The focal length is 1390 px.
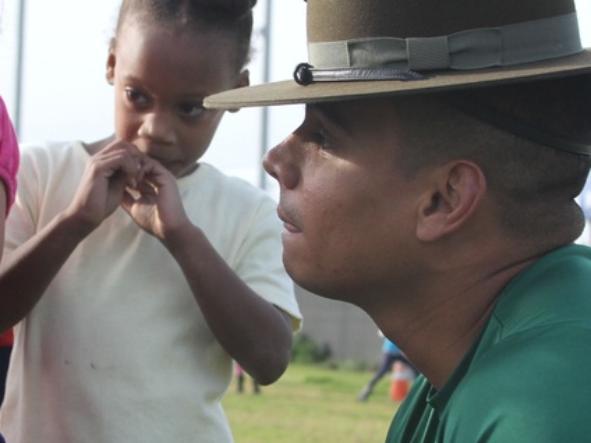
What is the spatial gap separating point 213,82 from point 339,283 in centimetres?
127

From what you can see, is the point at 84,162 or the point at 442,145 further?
the point at 84,162

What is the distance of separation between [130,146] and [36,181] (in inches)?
13.3

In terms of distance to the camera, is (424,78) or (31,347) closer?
(424,78)

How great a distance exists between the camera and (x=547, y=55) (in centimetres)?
194

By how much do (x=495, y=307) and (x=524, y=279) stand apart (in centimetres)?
5

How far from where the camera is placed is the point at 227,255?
3.28 meters

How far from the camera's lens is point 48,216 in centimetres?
327

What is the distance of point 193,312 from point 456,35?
4.62ft

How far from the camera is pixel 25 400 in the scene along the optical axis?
125 inches

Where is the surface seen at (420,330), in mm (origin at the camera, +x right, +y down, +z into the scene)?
(181, 160, 2040)

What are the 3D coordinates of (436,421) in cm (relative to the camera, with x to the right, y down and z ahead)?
(21, 29, 205)

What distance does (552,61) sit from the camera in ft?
6.34

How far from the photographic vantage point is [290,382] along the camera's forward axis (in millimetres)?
27641

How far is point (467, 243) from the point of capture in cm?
195

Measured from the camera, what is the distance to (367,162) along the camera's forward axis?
1.98m

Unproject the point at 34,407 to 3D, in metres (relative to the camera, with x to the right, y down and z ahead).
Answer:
(-0.60, 0.43, 3.16)

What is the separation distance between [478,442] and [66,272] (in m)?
1.75

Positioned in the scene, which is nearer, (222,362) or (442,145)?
(442,145)

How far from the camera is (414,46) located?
1.93 metres

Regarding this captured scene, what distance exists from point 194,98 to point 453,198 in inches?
54.0
